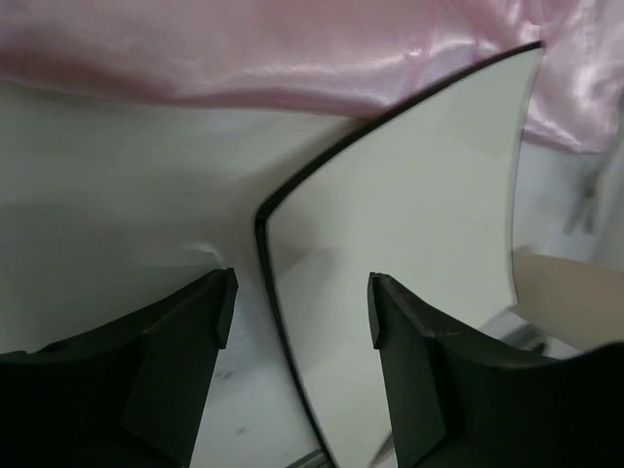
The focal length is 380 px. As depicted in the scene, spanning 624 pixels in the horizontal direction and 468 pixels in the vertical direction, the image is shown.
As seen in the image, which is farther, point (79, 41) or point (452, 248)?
point (452, 248)

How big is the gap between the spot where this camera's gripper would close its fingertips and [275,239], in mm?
22

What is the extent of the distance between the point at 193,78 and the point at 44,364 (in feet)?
0.275

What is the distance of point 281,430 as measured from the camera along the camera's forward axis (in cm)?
20.9

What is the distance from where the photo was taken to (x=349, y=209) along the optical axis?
18.8 cm

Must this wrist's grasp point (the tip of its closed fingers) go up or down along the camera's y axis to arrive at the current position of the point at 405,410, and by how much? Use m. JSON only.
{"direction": "down", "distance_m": 0.026}

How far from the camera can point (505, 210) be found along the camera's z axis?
0.325 meters

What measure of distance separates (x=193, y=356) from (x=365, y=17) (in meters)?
0.134

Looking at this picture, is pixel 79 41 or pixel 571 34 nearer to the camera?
pixel 79 41

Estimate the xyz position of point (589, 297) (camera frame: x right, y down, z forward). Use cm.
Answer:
(23.3, 5.1, 31.8)

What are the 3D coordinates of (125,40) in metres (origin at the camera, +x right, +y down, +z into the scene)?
(-0.047, -0.049, 0.095)

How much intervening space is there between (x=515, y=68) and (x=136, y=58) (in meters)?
0.224

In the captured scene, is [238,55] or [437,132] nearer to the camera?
[238,55]

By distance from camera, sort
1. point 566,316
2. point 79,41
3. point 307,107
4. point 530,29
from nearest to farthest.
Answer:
1. point 79,41
2. point 307,107
3. point 530,29
4. point 566,316

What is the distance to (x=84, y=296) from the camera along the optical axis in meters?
0.117

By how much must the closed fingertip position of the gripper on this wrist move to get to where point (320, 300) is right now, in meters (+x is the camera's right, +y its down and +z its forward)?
(0.010, 0.016, 0.046)

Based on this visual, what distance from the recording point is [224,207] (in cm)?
14.0

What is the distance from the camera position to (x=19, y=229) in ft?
0.329

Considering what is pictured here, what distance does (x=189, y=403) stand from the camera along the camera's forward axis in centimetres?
10.9

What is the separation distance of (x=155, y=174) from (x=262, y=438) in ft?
0.493

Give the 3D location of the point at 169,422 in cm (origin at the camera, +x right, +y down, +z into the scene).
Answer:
(-3.5, 4.5, 9.3)

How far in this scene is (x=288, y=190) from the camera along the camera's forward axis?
0.515ft

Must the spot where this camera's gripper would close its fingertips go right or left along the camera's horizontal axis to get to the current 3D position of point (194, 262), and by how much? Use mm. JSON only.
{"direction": "left", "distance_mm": 37}

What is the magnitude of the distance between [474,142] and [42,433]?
0.840 ft

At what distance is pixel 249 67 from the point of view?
0.118 meters

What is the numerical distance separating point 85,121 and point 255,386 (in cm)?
13.5

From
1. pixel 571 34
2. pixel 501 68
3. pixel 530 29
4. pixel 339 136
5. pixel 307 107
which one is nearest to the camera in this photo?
pixel 307 107
